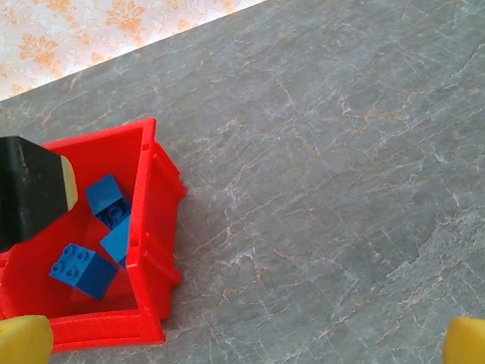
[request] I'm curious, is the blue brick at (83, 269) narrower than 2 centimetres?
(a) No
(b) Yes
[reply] a
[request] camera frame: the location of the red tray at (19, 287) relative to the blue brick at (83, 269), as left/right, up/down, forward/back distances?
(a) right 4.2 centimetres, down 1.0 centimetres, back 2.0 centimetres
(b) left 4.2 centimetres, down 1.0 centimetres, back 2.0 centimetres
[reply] b
